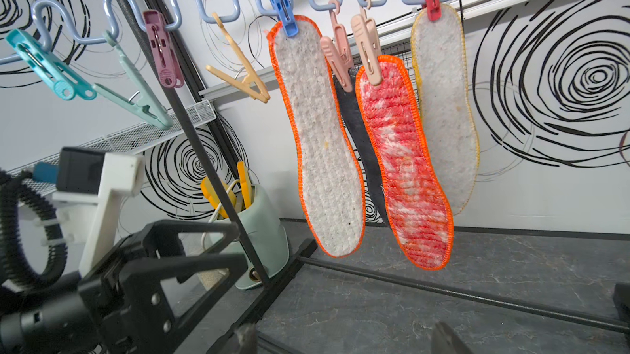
hand lateral shift for the orange-edged grey felt insole at pixel (322, 140) (cm; use signs: + is right) = -2.6
approach-axis distance from fingertips to the orange-edged grey felt insole at pixel (322, 140) (cm) = 20.2
